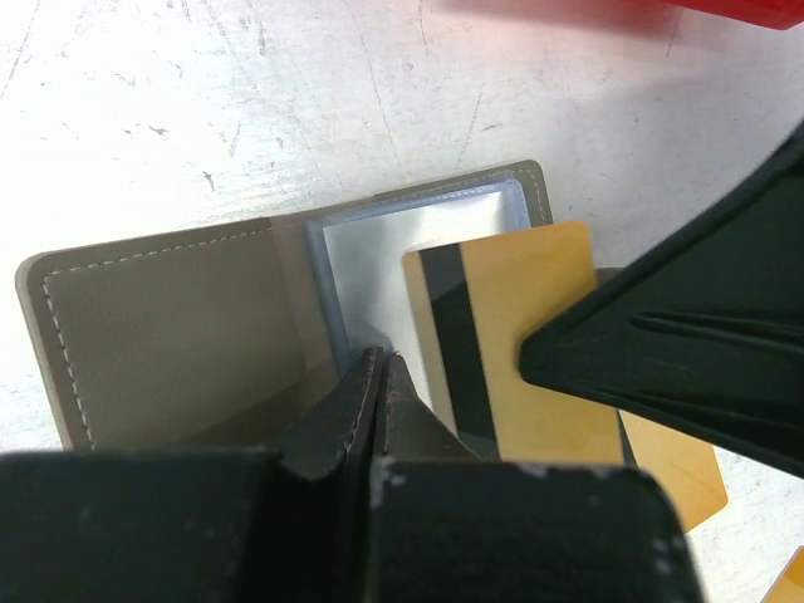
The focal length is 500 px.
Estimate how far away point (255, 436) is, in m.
0.149
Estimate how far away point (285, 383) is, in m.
0.151
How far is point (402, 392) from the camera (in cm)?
10.7
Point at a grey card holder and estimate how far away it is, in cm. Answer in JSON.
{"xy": [185, 338], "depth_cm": 14.2}
